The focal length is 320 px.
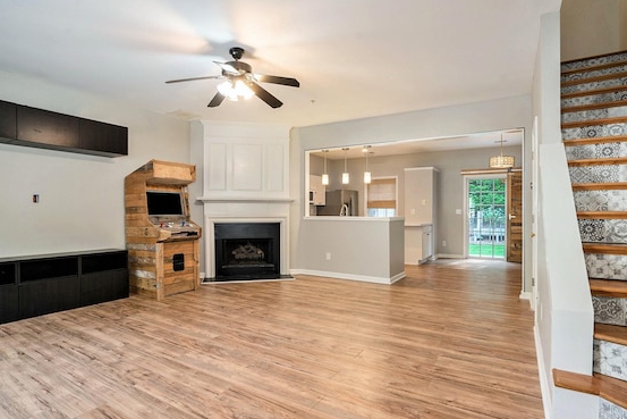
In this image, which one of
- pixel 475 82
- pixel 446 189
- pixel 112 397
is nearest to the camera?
pixel 112 397

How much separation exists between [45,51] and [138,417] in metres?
3.51

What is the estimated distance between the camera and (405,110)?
5039mm

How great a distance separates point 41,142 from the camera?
3.79 meters

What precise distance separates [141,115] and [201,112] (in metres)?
0.87

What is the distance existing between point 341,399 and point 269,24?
113 inches

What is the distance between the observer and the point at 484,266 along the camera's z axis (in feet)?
22.0

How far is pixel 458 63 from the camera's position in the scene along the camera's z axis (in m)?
3.39

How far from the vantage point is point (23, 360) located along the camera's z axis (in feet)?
8.39

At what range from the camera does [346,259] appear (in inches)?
218

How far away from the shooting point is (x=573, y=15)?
3.99 m

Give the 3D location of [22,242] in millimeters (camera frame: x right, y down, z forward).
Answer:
(-3364, 385, 3903)

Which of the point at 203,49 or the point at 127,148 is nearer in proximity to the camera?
the point at 203,49

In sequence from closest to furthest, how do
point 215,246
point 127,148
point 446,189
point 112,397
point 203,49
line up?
point 112,397, point 203,49, point 127,148, point 215,246, point 446,189

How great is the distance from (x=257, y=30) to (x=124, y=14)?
3.42 ft

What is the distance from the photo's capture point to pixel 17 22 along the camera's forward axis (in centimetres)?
283

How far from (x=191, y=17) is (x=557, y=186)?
9.53 ft

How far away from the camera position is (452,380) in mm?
2082

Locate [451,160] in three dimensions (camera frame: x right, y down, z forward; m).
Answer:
(3.56, -1.24, 8.09)

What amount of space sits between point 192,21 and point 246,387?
2.84m

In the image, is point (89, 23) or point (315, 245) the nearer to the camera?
point (89, 23)

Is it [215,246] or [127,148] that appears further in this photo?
[215,246]

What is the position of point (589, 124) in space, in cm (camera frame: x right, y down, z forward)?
(226, -69, 253)
